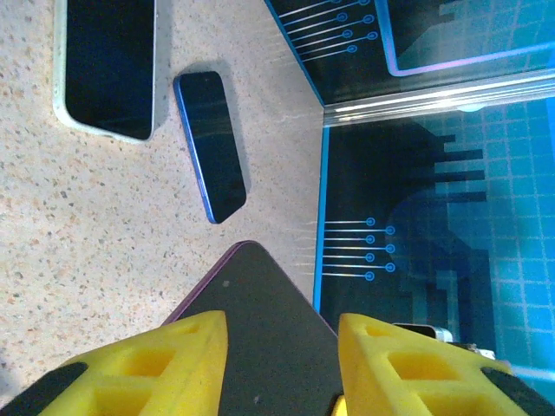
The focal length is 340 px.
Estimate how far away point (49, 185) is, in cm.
19.9
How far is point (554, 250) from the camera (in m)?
0.55
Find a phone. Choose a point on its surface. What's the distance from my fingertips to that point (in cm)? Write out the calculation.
Where the fingertips would meet: pixel (282, 331), depth ≈ 9.3 cm
Phone: pixel (199, 90), depth ≈ 32.1 cm
Forward = object depth - fingertip depth = 32.1 - 9.3 = 22.8 cm
Right of the fingertips ≈ -7.5 cm
Down from the fingertips ≈ -14.6 cm
Distance = sqrt(forward^2 + right^2 + down^2) = sqrt(22.8^2 + (-7.5)^2 + (-14.6)^2) = 28.1 cm
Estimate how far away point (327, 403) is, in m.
0.17
